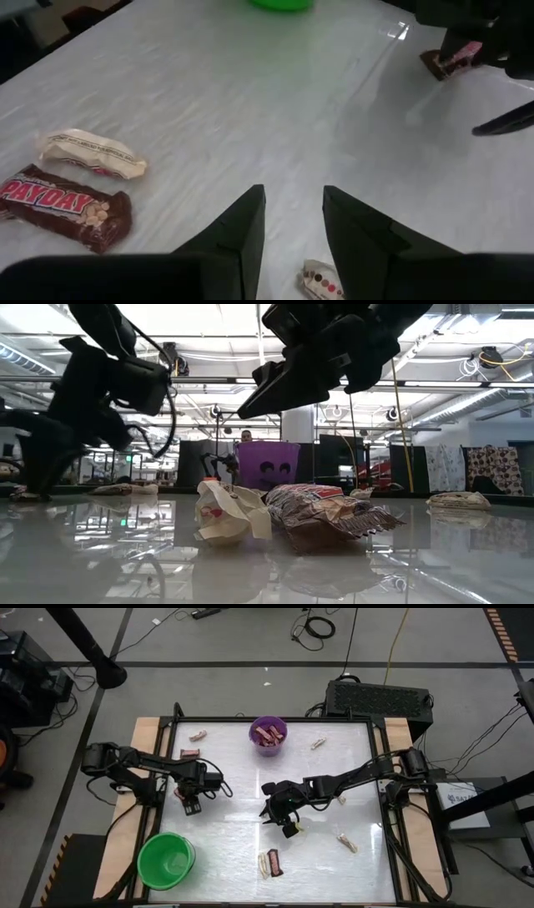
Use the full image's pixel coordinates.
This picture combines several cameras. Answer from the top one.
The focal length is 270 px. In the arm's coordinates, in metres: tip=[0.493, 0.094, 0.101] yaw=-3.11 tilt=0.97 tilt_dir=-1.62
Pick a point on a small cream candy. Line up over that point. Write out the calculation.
Small cream candy: pixel (322, 282)
Spot straight below the gripper: (267, 257)
Gap right in the picture ≈ 0.032 m
Gap up in the picture ≈ -0.019 m
Picture right, in the arm's axes = (cos(yaw), sin(yaw)) = (cos(-3.11), sin(-3.11)) = (-1.000, -0.032)
Picture up, in the arm's axes = (-sin(yaw), cos(yaw)) = (0.032, -1.000)
Move = gap right × picture right + gap up × picture up = 0.032 × (-1.000, -0.032) + (-0.019) × (0.032, -1.000) = (-0.033, 0.018) m
New position = tip + move = (0.493, 0.094) + (-0.033, 0.018) = (0.460, 0.112) m
Distance to move = √((-0.033)² + 0.018²) = 0.038 m
Lined up before moving (within 0.02 m)? 0.038 ≥ 0.02, so no
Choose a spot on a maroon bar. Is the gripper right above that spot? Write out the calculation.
Maroon bar: pixel (61, 208)
Spot straight below the gripper: (267, 257)
Gap right in the picture ≈ -0.129 m
Gap up in the picture ≈ 0.017 m
Picture right, in the arm's axes = (cos(yaw), sin(yaw)) = (cos(-3.11), sin(-3.11)) = (-1.000, -0.032)
Picture up, in the arm's axes = (-sin(yaw), cos(yaw)) = (0.032, -1.000)
Move = gap right × picture right + gap up × picture up = -0.129 × (-1.000, -0.032) + 0.017 × (0.032, -1.000) = (0.130, -0.013) m
New position = tip + move = (0.493, 0.094) + (0.130, -0.013) = (0.623, 0.081) m
Distance to move = √(0.130² + (-0.013)²) = 0.131 m
Lined up (within 0.02 m)? 0.131 ≥ 0.02, so no
